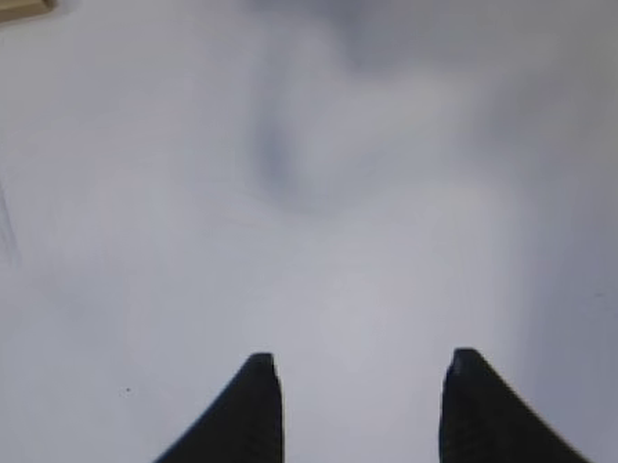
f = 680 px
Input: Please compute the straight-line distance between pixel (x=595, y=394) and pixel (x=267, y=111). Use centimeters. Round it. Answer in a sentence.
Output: A string stretched from pixel (x=595, y=394) to pixel (x=267, y=111) would measure 19 cm.
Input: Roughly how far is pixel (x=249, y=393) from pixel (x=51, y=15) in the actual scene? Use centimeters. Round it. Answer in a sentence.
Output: The estimated distance from pixel (x=51, y=15) to pixel (x=249, y=393) is 24 cm.
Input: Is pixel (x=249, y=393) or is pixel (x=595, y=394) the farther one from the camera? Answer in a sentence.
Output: Out of pixel (x=249, y=393) and pixel (x=595, y=394), the one further from the camera is pixel (x=595, y=394).
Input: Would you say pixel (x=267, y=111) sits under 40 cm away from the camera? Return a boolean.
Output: true
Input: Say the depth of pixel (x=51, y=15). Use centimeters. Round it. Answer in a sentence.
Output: The distance from the camera to pixel (x=51, y=15) is 29 cm.
